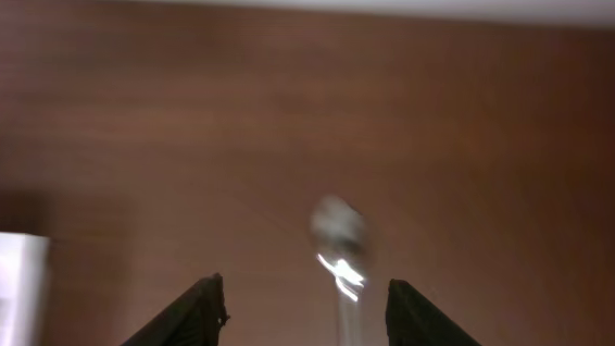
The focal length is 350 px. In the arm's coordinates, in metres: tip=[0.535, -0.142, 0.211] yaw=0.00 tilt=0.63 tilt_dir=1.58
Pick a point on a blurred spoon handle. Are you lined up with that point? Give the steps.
Blurred spoon handle: at (349, 297)
Going straight down, the gripper lands at: (302, 254)
Error right in the image: about 0.041 m
Error up in the image: about -0.036 m
Image right, in the arm's axes = (cos(yaw), sin(yaw)) = (cos(0.00), sin(0.00)) = (1.000, 0.000)
Image up, in the arm's axes = (-sin(yaw), cos(yaw)) = (0.000, 1.000)
Move = error right * image right + error up * image up = 0.041 * (1.000, 0.000) + (-0.036) * (0.000, 1.000) = (0.041, -0.036) m
Target = tip + move = (0.535, -0.142) + (0.041, -0.036) = (0.576, -0.178) m
Distance to move = sqrt(0.041^2 + (-0.036)^2) = 0.055 m
Lined up (within 0.02 m)? 0.055 >= 0.02, so no
